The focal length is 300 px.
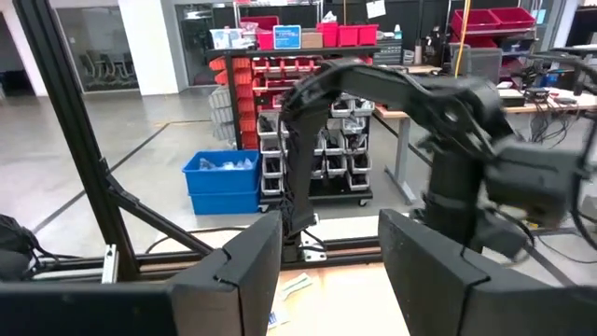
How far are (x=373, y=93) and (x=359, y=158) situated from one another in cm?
213.2

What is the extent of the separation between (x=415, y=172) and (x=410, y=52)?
304.9cm

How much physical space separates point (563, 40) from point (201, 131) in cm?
601.6

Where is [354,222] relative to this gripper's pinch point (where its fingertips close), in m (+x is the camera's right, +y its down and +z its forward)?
(0.145, 0.127, 0.734)

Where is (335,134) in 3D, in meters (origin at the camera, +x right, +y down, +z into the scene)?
(0.289, -0.286, 2.416)

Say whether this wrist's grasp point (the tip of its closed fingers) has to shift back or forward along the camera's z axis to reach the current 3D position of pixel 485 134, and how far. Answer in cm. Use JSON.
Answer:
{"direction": "forward", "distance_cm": 19.5}

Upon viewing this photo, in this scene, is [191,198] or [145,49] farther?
[145,49]

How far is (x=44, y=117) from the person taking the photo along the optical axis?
5242 mm

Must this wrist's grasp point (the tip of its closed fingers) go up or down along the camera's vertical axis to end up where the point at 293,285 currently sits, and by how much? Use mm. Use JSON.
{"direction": "down", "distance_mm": 227}

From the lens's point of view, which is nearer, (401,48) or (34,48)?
(34,48)

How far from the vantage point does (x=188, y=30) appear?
17.853 ft

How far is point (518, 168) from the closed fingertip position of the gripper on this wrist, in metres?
0.269

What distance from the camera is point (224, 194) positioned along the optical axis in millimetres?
2390

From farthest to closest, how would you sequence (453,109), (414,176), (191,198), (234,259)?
(414,176)
(191,198)
(453,109)
(234,259)

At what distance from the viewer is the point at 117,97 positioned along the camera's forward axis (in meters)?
6.084

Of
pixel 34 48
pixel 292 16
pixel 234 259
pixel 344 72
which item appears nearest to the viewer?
pixel 234 259

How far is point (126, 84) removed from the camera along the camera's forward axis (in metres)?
5.672

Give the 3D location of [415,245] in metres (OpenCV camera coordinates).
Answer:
(0.030, 0.019, 0.077)

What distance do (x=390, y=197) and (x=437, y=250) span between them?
2735 millimetres

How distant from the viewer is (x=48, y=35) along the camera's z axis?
1.516 ft

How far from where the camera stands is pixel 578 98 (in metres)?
2.455

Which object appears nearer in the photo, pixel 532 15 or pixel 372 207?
pixel 372 207

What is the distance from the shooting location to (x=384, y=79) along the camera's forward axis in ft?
1.220

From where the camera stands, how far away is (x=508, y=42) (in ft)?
16.208

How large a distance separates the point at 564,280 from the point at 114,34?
680.1 cm

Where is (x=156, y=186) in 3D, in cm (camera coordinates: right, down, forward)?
(-138.9, 15.2, 291.0)

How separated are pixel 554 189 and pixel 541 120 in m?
2.913
